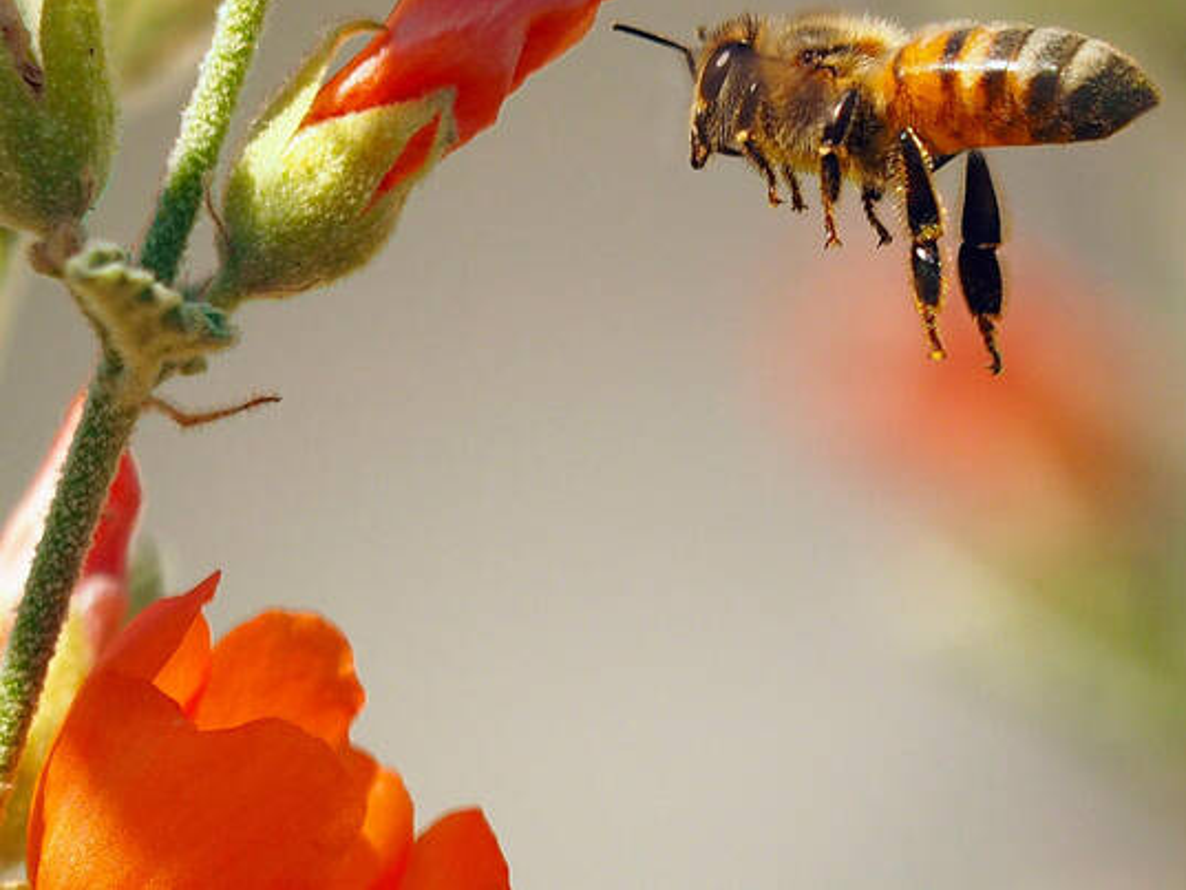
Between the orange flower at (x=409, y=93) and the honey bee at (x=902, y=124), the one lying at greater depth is the honey bee.
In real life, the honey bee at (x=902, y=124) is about 0.7 in long.
